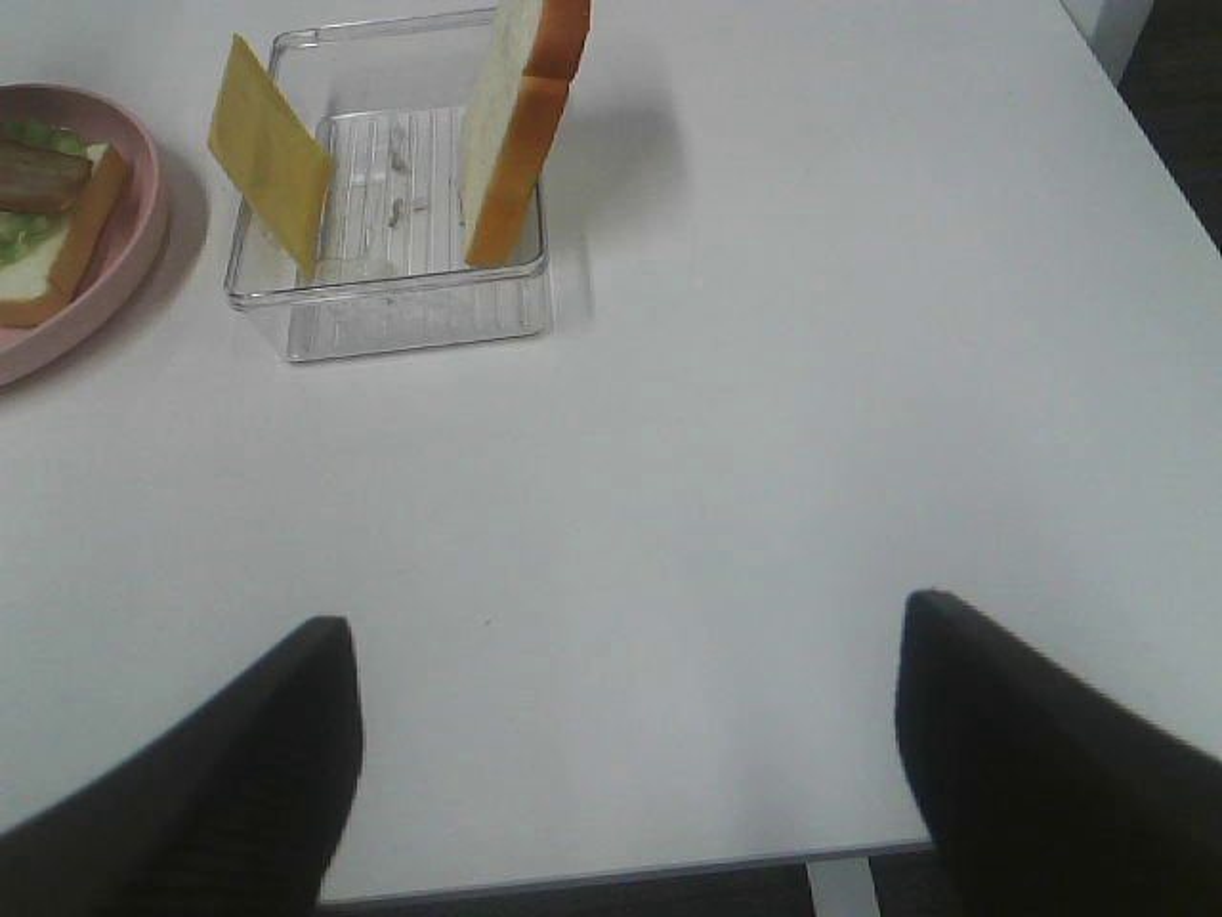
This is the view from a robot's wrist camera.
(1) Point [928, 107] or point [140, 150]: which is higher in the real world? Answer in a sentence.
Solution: It's point [140, 150].
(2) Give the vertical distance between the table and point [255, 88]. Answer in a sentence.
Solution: It's 6.2 centimetres up.
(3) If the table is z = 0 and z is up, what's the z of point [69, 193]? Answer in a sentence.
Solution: It's 2.8 centimetres up.
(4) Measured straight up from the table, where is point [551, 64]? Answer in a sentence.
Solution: It's 10.6 centimetres up.
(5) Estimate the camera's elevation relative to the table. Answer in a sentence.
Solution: It's 33.1 centimetres up.
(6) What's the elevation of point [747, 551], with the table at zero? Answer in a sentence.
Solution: It's 0.0 centimetres up.
